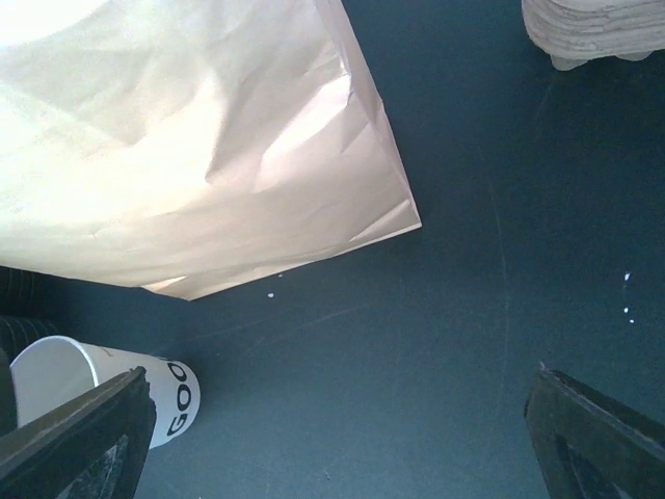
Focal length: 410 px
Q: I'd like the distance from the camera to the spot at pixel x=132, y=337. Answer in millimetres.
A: Close to 368 millimetres.
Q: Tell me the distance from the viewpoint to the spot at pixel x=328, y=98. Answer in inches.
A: 5.2 inches or so.
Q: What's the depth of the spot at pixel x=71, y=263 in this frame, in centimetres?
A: Approximately 19.6 centimetres.
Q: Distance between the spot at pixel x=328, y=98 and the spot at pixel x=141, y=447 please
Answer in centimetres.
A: I get 11.1 centimetres.
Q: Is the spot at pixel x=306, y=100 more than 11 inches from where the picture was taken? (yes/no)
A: no
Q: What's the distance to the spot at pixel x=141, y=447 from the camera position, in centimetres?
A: Maybe 9.0 centimetres.
